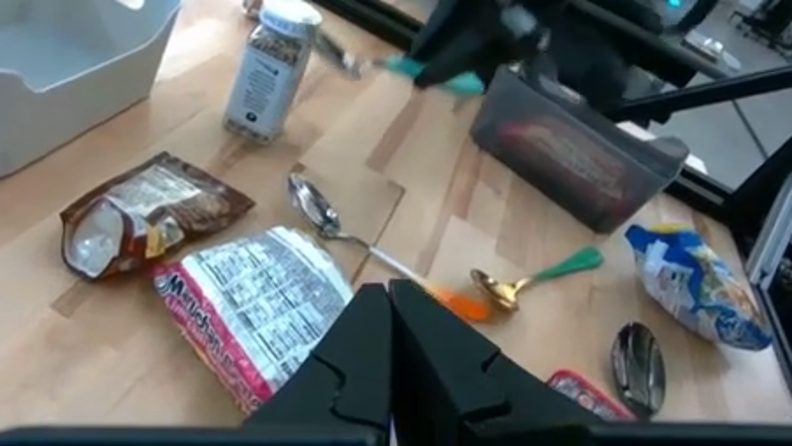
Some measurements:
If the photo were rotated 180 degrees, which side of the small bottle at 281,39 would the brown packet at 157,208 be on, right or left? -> right
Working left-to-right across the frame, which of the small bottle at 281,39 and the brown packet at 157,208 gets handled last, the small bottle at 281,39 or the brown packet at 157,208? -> the small bottle
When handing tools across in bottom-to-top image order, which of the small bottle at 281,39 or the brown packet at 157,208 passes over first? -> the brown packet
